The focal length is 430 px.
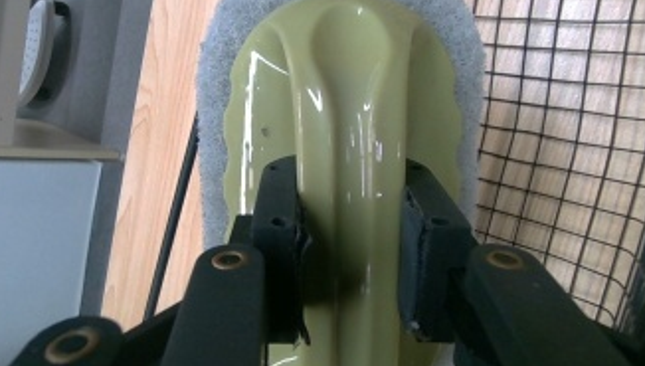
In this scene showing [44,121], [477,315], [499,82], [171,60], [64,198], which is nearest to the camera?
[477,315]

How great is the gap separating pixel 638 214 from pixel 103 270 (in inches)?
60.69

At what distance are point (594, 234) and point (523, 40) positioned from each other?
0.301ft

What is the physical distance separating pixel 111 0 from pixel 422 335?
5.601 feet

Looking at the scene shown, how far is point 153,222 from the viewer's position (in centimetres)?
35.5

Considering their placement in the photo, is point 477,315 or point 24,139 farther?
point 24,139

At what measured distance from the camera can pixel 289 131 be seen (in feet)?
0.319

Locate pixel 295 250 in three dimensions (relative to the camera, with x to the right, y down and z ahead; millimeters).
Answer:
(-5, 12, 76)

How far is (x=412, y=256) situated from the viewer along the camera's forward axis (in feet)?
0.270

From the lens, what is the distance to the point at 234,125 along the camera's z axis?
4.09 inches

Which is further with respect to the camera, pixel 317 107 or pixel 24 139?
pixel 24 139

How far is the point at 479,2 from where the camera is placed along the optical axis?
8.32 inches

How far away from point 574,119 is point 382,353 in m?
0.154

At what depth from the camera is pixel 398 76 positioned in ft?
0.276

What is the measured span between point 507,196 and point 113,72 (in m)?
1.536

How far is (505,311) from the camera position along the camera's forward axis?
0.062 meters

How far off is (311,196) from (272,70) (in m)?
0.030

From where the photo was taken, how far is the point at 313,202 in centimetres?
8.7

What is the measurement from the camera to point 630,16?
17.9 centimetres

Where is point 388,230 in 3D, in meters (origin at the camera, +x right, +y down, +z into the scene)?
(0.013, 0.009, 0.087)

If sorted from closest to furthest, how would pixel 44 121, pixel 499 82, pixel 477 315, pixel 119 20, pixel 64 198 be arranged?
pixel 477 315 → pixel 499 82 → pixel 64 198 → pixel 119 20 → pixel 44 121

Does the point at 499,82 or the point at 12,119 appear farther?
the point at 12,119

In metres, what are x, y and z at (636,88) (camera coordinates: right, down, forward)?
(0.126, -0.038, 0.177)
